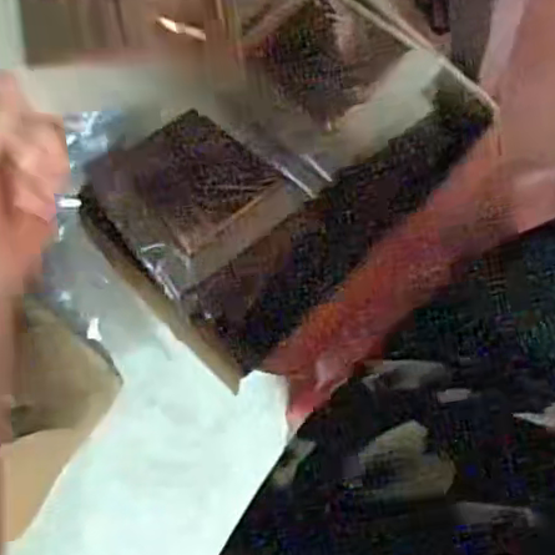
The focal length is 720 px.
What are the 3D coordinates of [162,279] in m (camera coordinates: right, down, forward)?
(-0.113, 0.002, 0.718)

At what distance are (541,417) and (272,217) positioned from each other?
413 millimetres

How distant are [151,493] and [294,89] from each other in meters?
0.640

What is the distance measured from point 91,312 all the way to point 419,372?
2.337 feet

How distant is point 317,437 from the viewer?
396 millimetres

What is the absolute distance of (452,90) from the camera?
704 millimetres

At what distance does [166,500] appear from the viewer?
42.24 inches

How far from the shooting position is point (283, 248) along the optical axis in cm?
73.1

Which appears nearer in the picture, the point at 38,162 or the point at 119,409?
the point at 38,162

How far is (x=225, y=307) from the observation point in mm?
729

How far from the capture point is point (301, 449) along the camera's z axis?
1.302ft

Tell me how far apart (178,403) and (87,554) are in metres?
0.245

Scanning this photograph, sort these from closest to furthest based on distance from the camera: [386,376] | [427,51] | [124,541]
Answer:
1. [386,376]
2. [427,51]
3. [124,541]

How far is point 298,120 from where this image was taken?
726 mm

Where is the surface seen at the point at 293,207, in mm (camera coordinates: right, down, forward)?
(16, -70, 723)

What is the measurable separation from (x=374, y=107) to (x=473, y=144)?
0.376 ft

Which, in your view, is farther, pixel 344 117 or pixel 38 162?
pixel 344 117

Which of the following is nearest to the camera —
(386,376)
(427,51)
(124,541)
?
(386,376)

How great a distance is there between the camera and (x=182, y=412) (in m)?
1.069

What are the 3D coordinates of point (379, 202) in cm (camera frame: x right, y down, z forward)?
(10.5, -7.7, 74.0)

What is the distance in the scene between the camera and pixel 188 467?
1.075 meters

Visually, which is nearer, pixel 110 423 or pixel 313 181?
pixel 313 181

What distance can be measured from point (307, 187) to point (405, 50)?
0.164m
